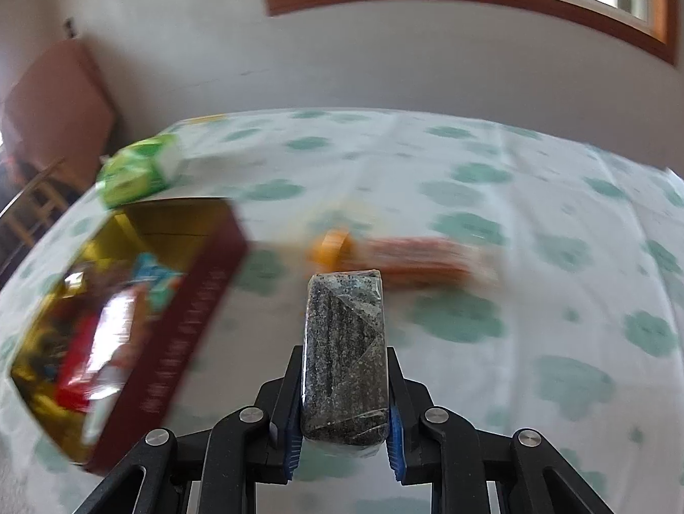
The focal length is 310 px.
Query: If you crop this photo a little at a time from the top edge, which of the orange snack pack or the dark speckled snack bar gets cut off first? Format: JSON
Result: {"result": "the orange snack pack"}
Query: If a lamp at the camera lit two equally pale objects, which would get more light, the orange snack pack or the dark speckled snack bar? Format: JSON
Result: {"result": "the dark speckled snack bar"}
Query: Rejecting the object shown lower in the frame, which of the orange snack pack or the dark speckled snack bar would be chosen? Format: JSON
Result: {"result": "the orange snack pack"}
